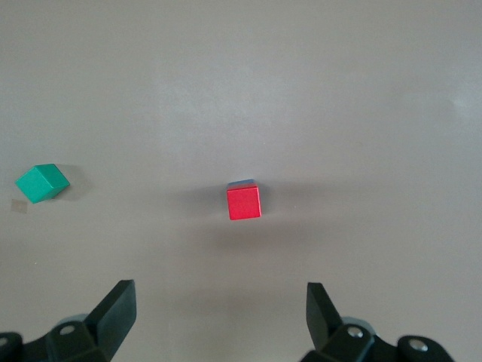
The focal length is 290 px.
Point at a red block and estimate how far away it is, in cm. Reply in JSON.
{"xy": [243, 194], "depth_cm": 45.3}
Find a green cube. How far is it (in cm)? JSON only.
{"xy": [44, 180], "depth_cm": 49.8}
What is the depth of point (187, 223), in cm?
56.1
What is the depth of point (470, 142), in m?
0.541
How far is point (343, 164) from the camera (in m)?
0.546
